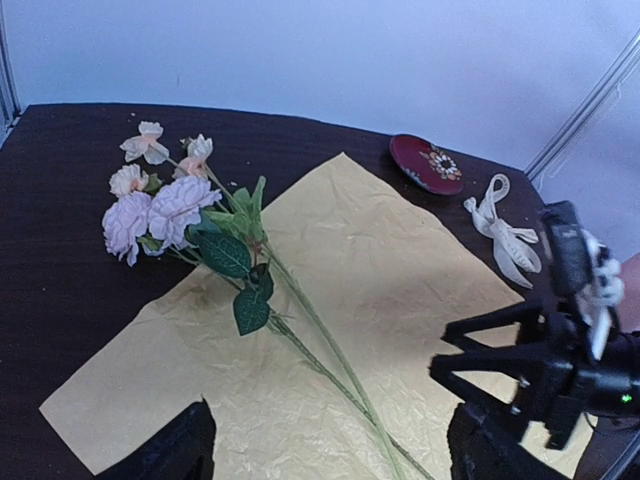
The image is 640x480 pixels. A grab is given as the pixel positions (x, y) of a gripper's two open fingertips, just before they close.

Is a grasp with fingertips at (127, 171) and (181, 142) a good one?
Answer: No

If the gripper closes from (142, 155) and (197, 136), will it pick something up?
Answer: No

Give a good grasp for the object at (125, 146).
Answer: [[132, 135], [159, 163]]

